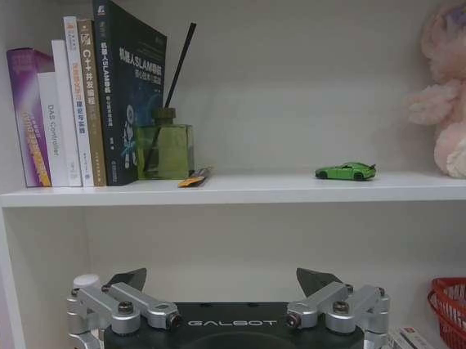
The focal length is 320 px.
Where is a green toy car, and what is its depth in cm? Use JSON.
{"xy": [345, 172], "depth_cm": 45.5}
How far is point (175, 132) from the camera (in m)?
0.516
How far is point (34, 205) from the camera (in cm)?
44.6
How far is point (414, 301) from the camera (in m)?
0.672
